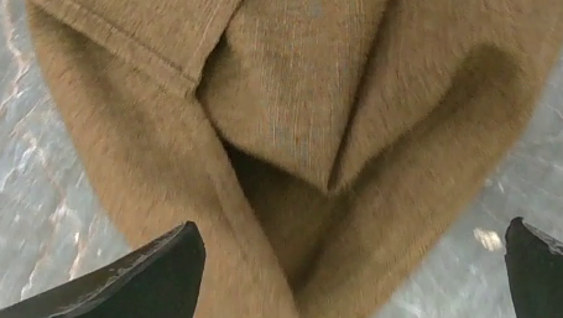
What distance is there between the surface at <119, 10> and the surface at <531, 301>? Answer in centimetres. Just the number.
20.3
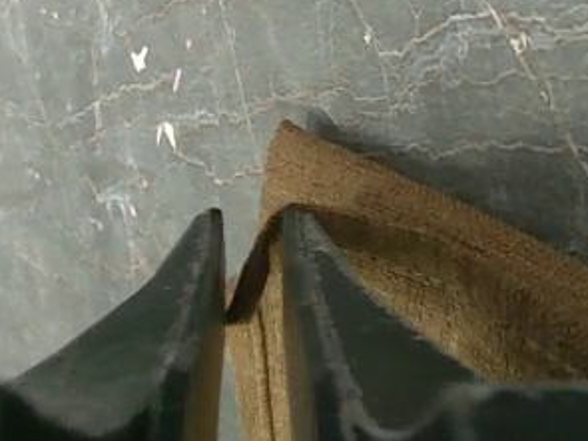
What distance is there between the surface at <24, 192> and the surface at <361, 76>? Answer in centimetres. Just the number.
23.3
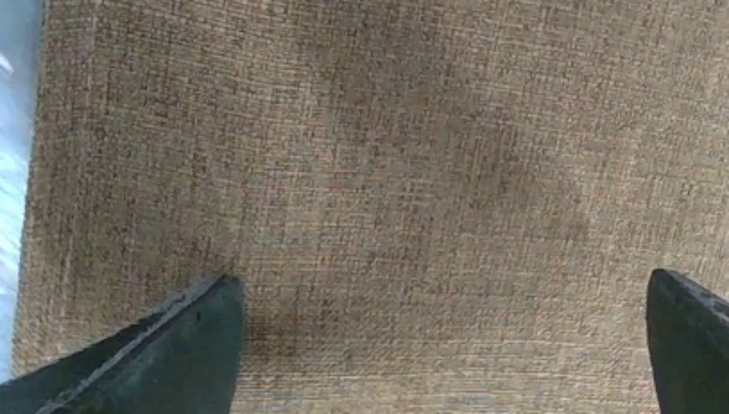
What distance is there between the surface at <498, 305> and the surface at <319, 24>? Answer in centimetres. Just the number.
7.0
